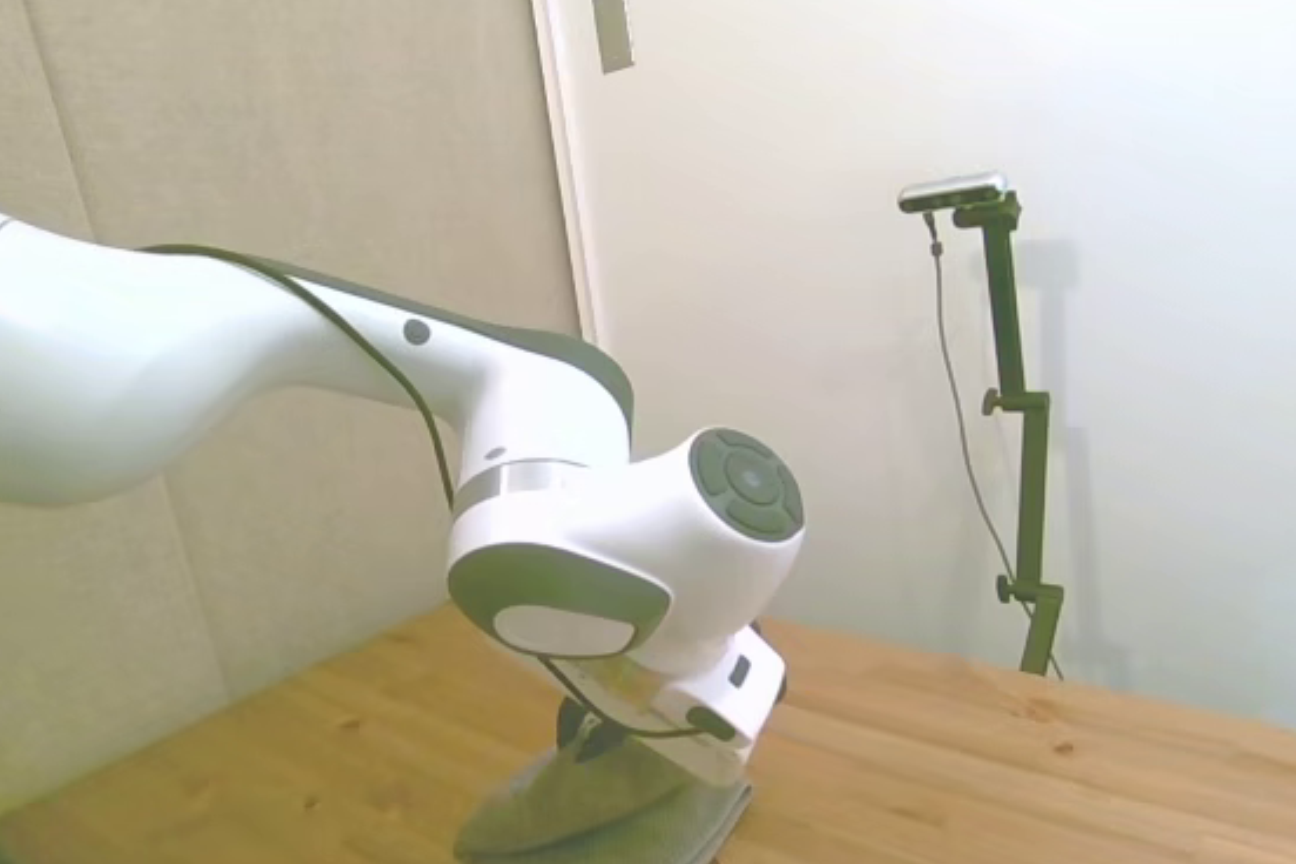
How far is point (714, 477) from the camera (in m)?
0.440
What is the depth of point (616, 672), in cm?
53.7
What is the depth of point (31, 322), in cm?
33.0
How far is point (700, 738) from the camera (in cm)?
59.2
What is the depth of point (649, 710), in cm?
59.6
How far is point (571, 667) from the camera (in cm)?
60.5
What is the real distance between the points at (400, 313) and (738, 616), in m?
0.235
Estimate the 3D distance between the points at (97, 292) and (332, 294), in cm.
11.5
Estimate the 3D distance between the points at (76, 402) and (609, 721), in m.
0.406
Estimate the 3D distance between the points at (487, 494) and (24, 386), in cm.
19.4
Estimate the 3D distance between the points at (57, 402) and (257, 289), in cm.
10.6
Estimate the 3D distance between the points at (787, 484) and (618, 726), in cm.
26.3
